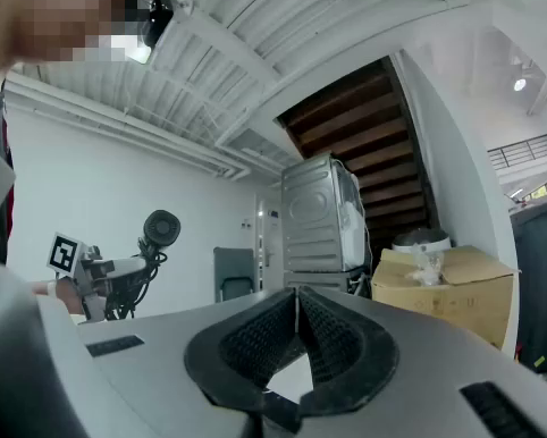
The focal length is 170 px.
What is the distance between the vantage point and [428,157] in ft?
5.011

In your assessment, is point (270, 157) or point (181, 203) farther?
point (270, 157)

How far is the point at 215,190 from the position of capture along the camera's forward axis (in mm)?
2612

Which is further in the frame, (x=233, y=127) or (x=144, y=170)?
(x=144, y=170)

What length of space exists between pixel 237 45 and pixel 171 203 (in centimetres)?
193.5

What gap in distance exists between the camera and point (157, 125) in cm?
198.1

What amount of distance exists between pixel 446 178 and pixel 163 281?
10.404 ft

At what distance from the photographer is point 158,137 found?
68.70 inches

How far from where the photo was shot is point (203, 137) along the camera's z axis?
2.277m

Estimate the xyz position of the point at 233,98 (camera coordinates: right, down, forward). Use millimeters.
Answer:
(-493, -1320, 1649)

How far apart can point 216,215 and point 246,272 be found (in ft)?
3.122

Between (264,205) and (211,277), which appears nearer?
(211,277)

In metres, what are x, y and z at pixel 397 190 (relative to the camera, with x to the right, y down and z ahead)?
(1.596, -0.352, 1.835)

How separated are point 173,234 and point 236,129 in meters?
1.769

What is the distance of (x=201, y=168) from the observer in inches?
98.36

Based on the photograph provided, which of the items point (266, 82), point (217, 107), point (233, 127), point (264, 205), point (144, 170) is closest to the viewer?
point (266, 82)

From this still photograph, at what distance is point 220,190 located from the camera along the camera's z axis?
8.777 ft

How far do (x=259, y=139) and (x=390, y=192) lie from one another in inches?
78.34

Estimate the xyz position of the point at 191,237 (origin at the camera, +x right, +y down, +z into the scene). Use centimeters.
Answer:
(-109.7, 25.9, 225.2)

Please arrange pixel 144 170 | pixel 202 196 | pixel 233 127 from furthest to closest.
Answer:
pixel 202 196
pixel 144 170
pixel 233 127

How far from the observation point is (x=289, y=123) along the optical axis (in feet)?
5.857

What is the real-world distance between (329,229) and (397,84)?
152.1cm

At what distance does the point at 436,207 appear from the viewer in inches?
71.24
